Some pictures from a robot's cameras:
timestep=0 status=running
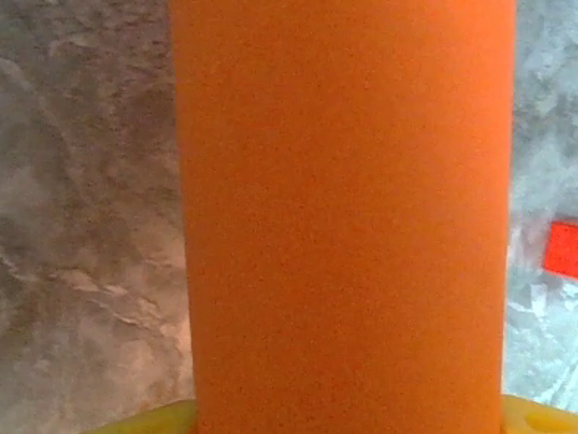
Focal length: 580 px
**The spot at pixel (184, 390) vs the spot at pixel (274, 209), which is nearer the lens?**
The closer one is the spot at pixel (274, 209).

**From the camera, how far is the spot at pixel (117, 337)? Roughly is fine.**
It's about 13 centimetres away.

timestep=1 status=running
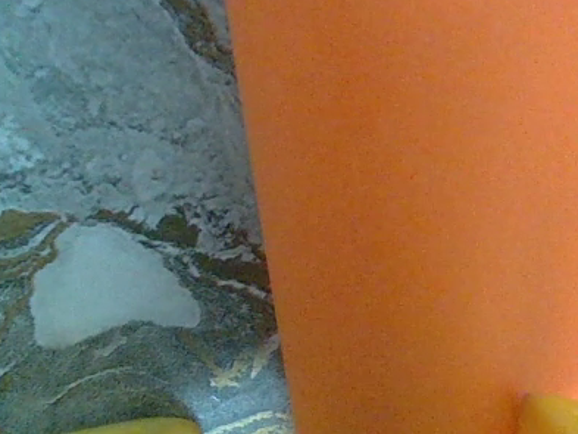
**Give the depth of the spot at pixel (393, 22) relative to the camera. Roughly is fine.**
About 7 centimetres from the camera.

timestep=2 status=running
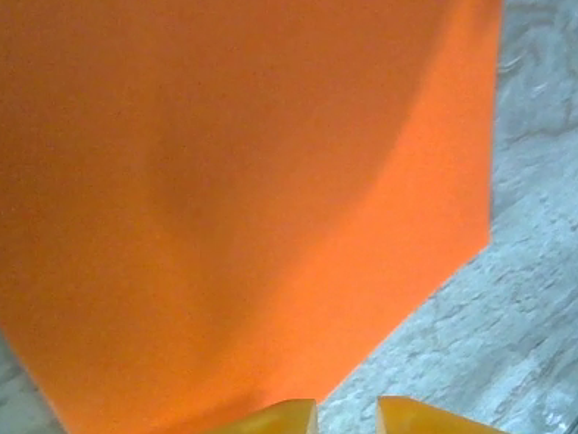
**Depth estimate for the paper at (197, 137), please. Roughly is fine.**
Looks like 8 centimetres.

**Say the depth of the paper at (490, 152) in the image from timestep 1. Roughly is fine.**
Maybe 8 centimetres.

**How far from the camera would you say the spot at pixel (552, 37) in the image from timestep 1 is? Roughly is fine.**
It's roughly 7 centimetres from the lens.

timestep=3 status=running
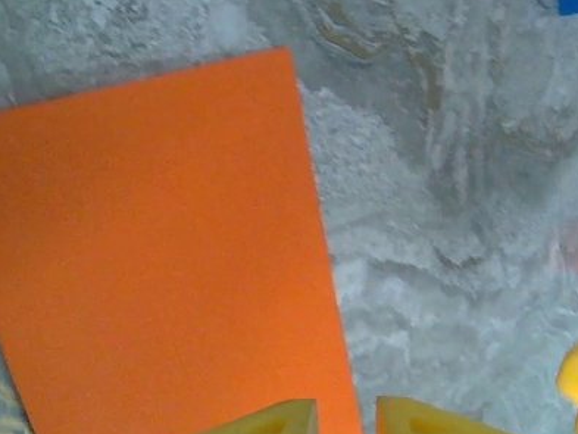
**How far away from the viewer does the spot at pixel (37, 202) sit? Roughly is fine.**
It's 13 centimetres away.

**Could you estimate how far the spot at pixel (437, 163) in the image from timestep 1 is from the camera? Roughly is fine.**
The spot at pixel (437, 163) in the image from timestep 1 sits about 8 centimetres away.

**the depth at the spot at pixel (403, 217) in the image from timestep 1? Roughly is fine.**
It's about 8 centimetres away.

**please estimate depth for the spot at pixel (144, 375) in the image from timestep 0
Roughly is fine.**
The depth is 13 centimetres.

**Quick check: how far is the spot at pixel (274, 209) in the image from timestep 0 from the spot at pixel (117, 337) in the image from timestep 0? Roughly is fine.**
Looks like 8 centimetres.

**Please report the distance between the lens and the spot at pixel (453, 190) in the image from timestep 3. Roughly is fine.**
Around 24 centimetres.

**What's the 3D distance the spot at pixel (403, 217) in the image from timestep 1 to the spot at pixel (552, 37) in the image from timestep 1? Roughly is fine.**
Looks like 3 centimetres.

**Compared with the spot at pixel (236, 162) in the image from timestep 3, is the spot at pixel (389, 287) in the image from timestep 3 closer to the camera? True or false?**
False

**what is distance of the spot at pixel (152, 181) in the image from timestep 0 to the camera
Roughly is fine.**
The camera is 12 centimetres from the spot at pixel (152, 181) in the image from timestep 0.

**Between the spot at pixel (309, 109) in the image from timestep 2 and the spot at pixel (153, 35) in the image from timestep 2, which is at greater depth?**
The spot at pixel (309, 109) in the image from timestep 2, I'd say.

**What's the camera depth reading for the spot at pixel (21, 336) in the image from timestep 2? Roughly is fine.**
Roughly 7 centimetres from the viewpoint.

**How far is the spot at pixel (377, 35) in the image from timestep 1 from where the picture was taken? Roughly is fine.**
It's roughly 7 centimetres from the lens.

